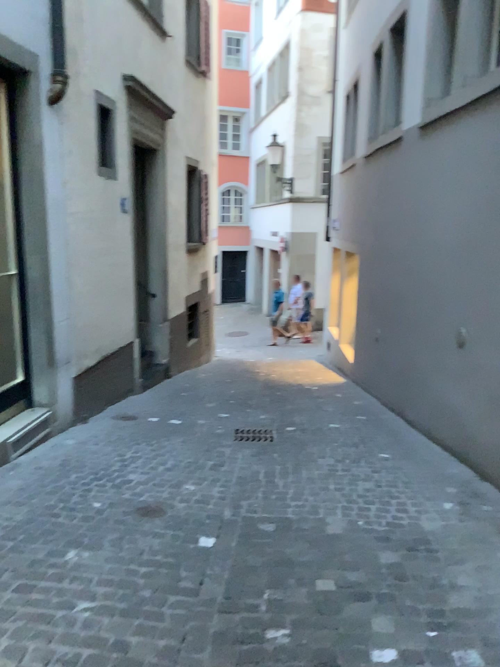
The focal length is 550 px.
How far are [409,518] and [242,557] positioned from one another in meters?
1.10

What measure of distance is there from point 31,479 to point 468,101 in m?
4.14

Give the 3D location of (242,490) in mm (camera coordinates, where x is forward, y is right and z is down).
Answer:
(3697, -45, 1098)

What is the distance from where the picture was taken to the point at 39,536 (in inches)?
112

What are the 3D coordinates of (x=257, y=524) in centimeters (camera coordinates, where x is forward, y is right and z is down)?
(316, 5, 113)

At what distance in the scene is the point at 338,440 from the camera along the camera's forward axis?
16.2 ft

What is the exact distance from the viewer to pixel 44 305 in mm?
4539

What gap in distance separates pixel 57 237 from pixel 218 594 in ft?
10.6

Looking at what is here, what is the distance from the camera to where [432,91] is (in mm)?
4727

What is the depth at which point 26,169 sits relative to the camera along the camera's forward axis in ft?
14.0

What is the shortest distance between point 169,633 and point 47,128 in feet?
12.5

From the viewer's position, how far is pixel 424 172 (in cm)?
498

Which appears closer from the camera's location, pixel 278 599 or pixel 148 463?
pixel 278 599

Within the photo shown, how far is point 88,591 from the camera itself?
7.78ft

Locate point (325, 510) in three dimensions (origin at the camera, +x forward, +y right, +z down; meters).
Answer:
(3.37, 0.47, 1.13)

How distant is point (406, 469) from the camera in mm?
4156

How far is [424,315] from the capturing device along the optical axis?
4996 mm

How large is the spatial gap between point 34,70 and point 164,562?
12.0 ft

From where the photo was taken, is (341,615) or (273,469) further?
(273,469)

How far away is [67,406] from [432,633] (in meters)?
3.57
